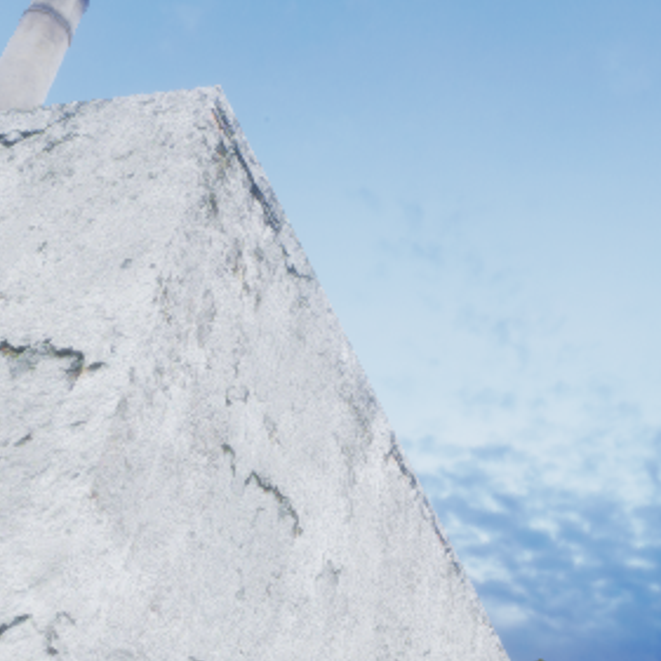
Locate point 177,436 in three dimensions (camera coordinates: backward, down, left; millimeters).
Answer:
(-3508, 510, 704)

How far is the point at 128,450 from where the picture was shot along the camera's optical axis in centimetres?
314

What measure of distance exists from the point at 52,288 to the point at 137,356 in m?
0.64

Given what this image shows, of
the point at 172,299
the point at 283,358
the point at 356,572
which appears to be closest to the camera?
the point at 172,299

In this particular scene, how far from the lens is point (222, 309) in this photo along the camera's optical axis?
397cm

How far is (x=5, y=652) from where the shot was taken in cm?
262

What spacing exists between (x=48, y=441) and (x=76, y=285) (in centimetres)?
78

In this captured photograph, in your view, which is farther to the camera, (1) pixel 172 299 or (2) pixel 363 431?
(2) pixel 363 431

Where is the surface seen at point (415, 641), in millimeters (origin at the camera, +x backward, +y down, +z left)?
(-8152, 3511, -958)

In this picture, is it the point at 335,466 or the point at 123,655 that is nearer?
the point at 123,655

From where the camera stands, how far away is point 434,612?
917cm

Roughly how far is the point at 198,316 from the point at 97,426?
34.3 inches

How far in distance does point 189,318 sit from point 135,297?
1.12 ft

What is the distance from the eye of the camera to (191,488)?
11.9 ft

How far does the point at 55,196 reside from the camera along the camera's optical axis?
12.8ft

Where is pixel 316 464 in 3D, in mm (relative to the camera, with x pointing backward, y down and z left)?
(-5251, 969, 91)

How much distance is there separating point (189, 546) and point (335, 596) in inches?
92.6

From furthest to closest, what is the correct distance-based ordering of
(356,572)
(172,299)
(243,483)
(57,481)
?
(356,572), (243,483), (172,299), (57,481)

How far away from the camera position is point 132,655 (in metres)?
3.11

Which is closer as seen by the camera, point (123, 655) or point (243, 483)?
point (123, 655)

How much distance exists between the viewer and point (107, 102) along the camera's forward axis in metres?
4.21

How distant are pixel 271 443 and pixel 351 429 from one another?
1613mm

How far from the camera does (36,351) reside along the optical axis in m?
3.36
